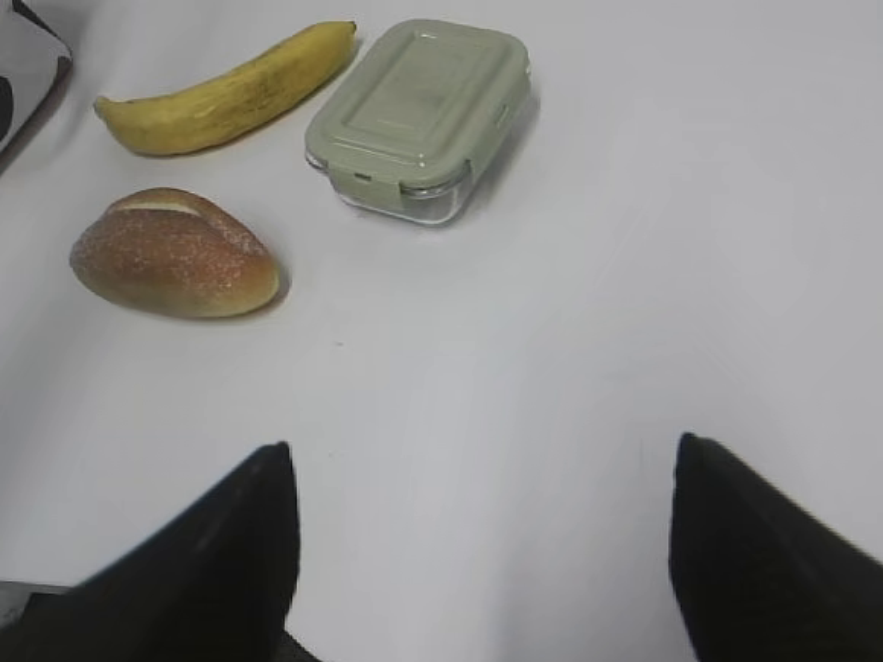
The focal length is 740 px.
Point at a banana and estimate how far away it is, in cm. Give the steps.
Pixel: (198, 117)
Endpoints: (115, 135), (349, 57)
Apparent span = sqrt((349 - 115)^2 + (135 - 57)^2) = 247 px
True span ≈ 16.9 cm
Depth = focal length * true span / apparent span = 740 * 16.9 / 247 = 50.6 cm
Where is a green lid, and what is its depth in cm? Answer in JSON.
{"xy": [431, 99], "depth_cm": 43.6}
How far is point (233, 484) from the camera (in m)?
0.101
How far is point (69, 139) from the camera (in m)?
0.537
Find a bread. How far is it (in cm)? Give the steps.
Pixel: (163, 251)
Endpoints: (166, 314), (190, 193)
Apparent span = sqrt((190 - 166)^2 + (314 - 193)^2) = 123 px
True span ≈ 6.8 cm
Depth = focal length * true span / apparent span = 740 * 6.8 / 123 = 40.9 cm
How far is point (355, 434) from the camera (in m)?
0.382
